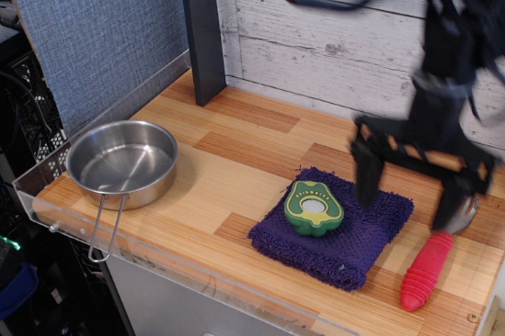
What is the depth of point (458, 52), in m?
0.323
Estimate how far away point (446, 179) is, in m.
0.381
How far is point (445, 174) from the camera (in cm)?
37.9
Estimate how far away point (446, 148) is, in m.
0.369
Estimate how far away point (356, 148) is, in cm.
40.2
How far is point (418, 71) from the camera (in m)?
0.351
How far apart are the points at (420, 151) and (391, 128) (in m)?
0.028
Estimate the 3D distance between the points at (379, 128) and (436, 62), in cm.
6.2
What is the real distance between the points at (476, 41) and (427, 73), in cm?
3.5
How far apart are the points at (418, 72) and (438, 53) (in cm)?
2.1
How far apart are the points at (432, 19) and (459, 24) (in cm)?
1.9
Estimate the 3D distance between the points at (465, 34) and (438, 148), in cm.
7.6
